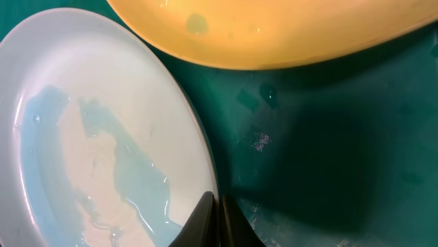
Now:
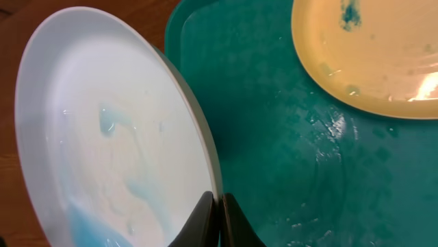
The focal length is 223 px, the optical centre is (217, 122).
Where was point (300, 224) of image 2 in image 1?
out of view
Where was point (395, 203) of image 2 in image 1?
[283, 223]
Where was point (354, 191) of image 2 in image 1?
hidden
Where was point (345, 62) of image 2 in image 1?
out of view
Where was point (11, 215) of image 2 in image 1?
out of view
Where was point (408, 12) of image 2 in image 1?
out of view
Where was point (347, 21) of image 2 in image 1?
out of view
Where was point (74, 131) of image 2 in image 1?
out of view
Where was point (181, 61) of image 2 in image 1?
out of view
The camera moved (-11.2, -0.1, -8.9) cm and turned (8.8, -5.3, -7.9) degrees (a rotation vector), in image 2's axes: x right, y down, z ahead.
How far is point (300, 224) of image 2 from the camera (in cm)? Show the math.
Same point in image 1: out of view, so can't triangulate
Estimated depth ≈ 20.7 cm
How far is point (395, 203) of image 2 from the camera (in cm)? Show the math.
Same point in image 1: (283, 223)
Lens distortion: small
With the camera's turn undone = (283, 223) rotated by (-8.8, 5.3, 7.9) degrees = (294, 283)
Parallax in x = 294 − 395 = -101 px
Pixels from centre = 294 − 217 = 77 px
Depth = (focal length × move right − pixels from centre × move ahead) / parallax = (223 × (-11.2) − 77 × (-8.9)) / (-101) = (-2497.6 − (-685.3)) / (-101) = -1812.3 / (-101) = 17.9 cm
